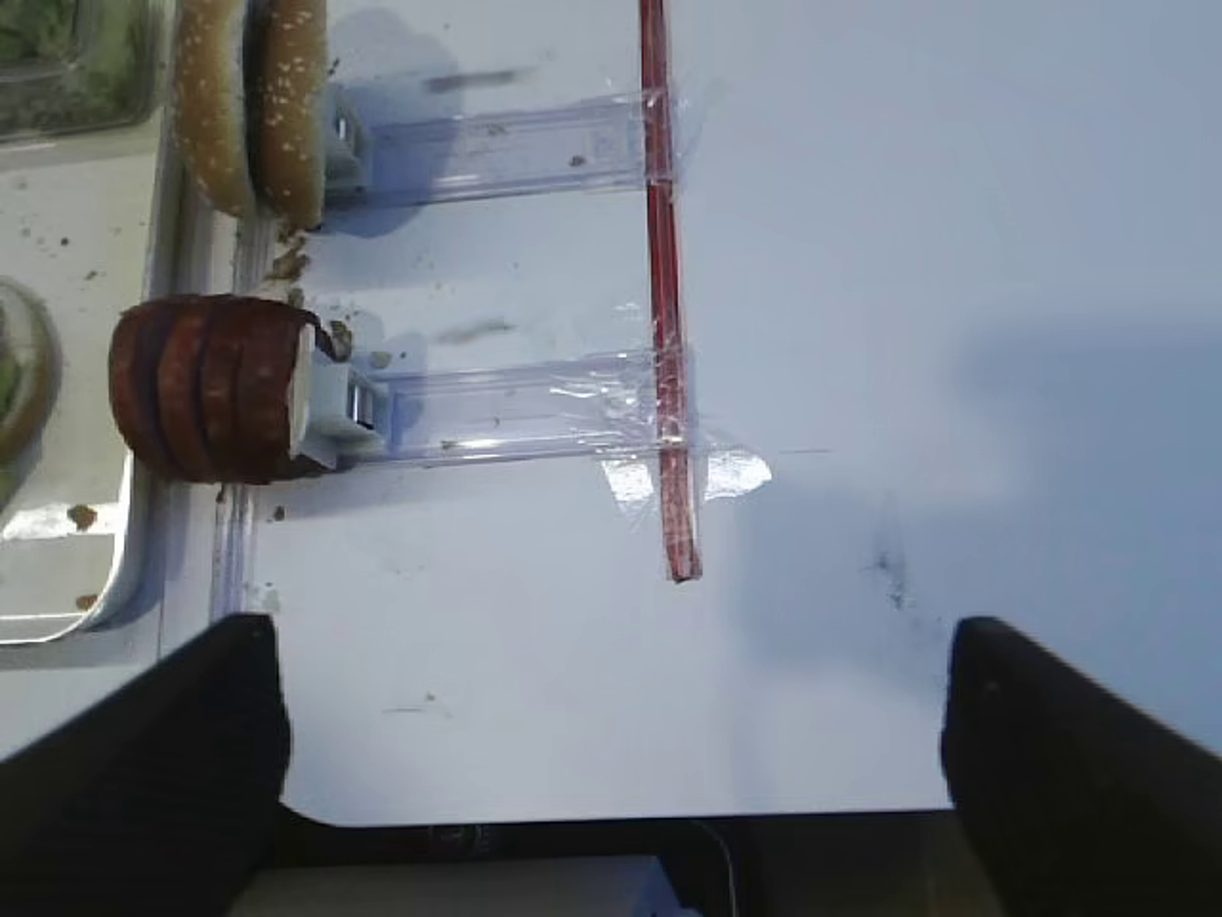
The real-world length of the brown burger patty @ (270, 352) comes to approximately 5.1 centimetres.
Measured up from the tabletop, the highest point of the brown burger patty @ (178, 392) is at 6.3 centimetres.
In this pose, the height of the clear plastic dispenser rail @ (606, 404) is 4.7 centimetres.
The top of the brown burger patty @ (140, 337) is 6.5 centimetres above the tabletop.
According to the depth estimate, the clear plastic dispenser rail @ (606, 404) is 34.4 centimetres from the camera.
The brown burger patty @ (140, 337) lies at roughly 30.1 centimetres from the camera.
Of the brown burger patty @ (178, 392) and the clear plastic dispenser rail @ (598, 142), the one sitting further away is the clear plastic dispenser rail.
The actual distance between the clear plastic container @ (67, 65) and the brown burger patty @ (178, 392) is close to 18.3 centimetres.
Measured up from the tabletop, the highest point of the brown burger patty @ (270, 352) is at 5.7 centimetres.
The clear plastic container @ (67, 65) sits 38.4 centimetres from the camera.
